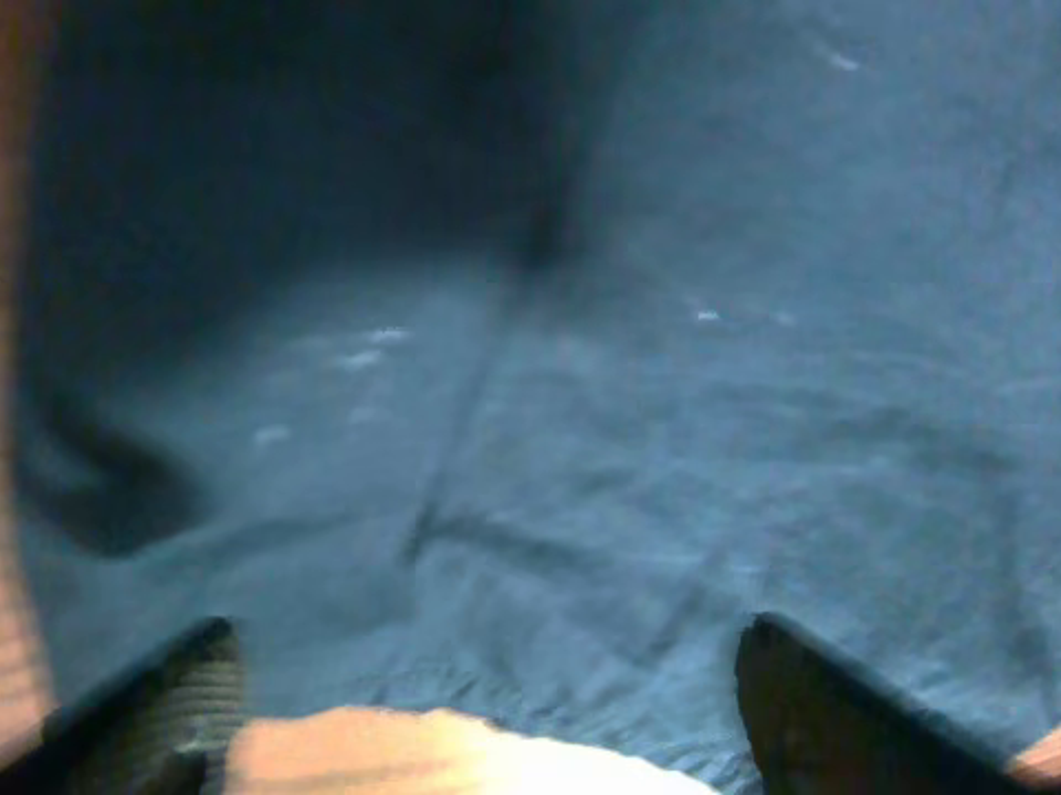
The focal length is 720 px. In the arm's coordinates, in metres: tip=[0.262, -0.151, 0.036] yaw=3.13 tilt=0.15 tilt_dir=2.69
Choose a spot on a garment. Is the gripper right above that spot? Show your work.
Garment: at (597, 323)
Where the gripper would land: (454, 456)
Error right in the image ~ 0.026 m
Error up in the image ~ 0.025 m
Image right, in the arm's axes = (cos(yaw), sin(yaw)) = (cos(3.13), sin(3.13)) = (-1.000, 0.012)
Image up, in the arm's axes = (-sin(yaw), cos(yaw)) = (-0.012, -1.000)
Move = error right * image right + error up * image up = 0.026 * (-1.000, 0.012) + 0.025 * (-0.012, -1.000) = (-0.026, -0.025) m
Goal = tip + move = (0.262, -0.151) + (-0.026, -0.025) = (0.236, -0.176) m
Length of the move = sqrt((-0.026)**2 + (-0.025)**2) = 0.036 m
Lined up (within 0.02 m)? 0.036 >= 0.02, so no
